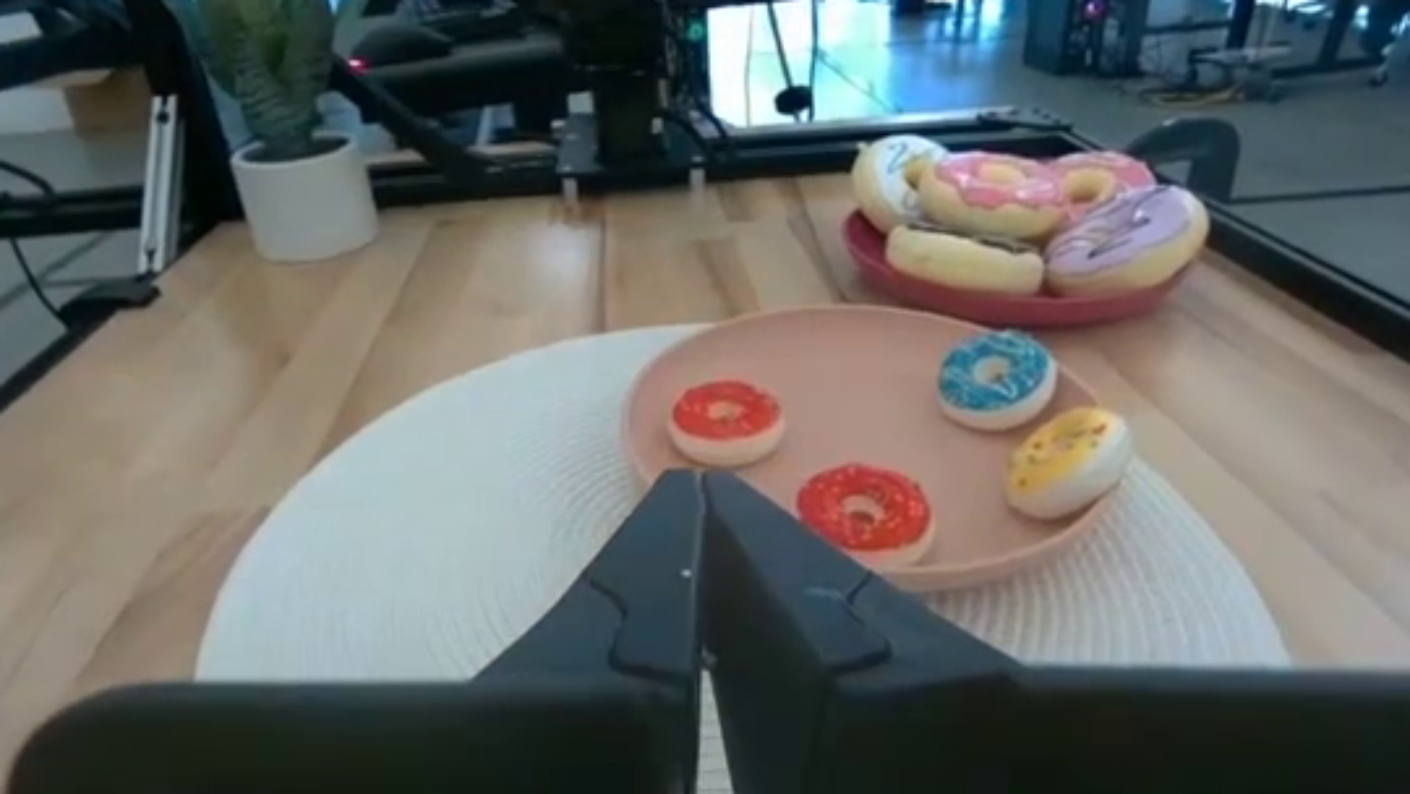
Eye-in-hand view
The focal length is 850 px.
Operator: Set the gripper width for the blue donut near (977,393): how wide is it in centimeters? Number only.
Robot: 4.4
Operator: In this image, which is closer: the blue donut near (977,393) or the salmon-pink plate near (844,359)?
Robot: blue donut
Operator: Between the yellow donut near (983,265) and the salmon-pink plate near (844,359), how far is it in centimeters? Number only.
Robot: 9.1
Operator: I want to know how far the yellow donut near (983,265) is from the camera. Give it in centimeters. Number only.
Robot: 43.4
